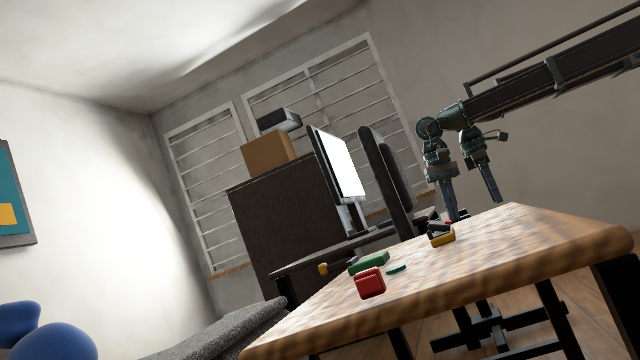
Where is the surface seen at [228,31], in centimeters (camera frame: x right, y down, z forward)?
(-76.3, -123.9, 375.8)

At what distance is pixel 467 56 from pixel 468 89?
299.4 cm

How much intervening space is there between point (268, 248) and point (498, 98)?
8.931 feet

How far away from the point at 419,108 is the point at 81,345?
316.0 cm

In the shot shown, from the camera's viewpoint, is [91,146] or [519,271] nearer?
[519,271]

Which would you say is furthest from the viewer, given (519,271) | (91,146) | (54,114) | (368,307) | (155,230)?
(155,230)

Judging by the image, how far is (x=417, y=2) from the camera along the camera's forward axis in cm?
401.6

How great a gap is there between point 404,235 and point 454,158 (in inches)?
72.69

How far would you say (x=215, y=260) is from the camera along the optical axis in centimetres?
452.8

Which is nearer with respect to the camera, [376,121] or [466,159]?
[466,159]

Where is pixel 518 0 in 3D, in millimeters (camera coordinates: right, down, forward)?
(1667, -1508, 3784)

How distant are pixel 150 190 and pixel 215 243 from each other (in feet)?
2.675

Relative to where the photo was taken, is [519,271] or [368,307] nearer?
[519,271]

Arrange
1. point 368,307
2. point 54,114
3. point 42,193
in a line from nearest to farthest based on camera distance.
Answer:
point 368,307, point 42,193, point 54,114

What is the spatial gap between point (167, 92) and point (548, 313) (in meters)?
3.928

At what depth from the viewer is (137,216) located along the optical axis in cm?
399.1

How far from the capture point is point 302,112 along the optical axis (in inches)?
169.27

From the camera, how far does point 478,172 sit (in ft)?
12.623

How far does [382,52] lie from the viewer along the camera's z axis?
409.6cm

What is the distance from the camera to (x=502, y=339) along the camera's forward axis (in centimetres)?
207.9

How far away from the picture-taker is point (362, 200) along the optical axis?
3.457 meters

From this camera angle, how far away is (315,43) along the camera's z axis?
427.6 cm

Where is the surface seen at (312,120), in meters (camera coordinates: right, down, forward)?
(-0.071, -0.564, 4.270)
